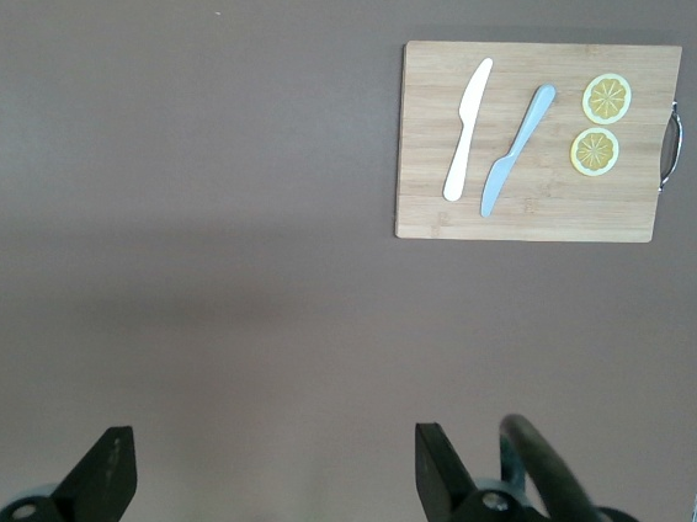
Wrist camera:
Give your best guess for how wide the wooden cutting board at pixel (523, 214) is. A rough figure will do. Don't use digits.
Thirty-three centimetres
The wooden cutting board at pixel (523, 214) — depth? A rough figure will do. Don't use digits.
Sixty centimetres
